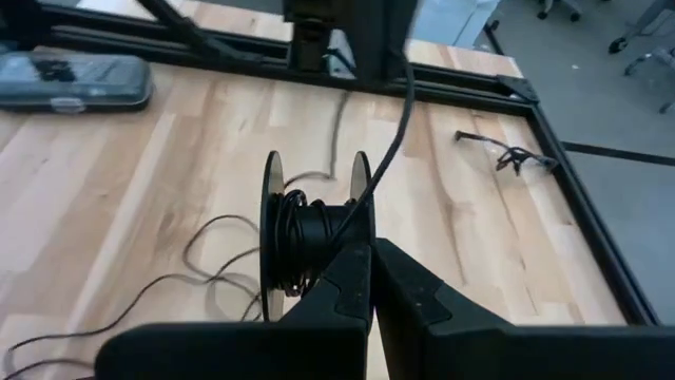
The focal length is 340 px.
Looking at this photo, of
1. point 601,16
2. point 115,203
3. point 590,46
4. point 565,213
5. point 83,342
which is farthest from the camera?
point 601,16

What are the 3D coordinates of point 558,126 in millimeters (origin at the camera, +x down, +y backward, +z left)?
(-381, -1965, -1274)

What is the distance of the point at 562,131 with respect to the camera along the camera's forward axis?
76.50 inches

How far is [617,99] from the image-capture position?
2263 millimetres

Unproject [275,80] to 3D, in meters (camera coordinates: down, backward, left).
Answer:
(-0.162, -0.497, 0.093)

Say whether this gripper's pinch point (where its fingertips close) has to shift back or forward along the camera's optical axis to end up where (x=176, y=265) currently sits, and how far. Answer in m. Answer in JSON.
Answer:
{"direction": "forward", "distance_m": 0.206}

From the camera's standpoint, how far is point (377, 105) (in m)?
0.508

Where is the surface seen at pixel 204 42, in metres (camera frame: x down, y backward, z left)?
(-0.200, -0.455, 0.182)

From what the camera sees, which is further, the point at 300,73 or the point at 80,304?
the point at 300,73

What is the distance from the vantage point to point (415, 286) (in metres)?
0.071

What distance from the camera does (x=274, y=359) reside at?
35 millimetres

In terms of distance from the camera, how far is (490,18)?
2.651 metres

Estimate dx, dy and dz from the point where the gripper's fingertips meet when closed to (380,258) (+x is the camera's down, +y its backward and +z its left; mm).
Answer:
(-1, 21, 0)

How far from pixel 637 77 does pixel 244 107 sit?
3203mm

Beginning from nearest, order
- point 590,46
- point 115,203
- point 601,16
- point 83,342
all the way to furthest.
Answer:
point 83,342 < point 115,203 < point 590,46 < point 601,16

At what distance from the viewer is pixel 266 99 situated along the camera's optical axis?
1.539 ft

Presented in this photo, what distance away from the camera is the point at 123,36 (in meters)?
0.480

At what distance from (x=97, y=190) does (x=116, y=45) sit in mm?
230

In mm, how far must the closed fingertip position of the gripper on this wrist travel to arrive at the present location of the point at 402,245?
273

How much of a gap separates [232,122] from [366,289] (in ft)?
1.323

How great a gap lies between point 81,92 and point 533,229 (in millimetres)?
558

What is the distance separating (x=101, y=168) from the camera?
1.180 ft

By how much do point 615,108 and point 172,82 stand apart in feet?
8.856

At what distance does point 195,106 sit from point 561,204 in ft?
1.645

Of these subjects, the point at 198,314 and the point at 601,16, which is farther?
the point at 601,16

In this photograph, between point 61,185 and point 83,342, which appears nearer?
point 83,342

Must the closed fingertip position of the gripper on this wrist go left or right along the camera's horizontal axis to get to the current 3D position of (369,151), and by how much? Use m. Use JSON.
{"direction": "right", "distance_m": 0.029}
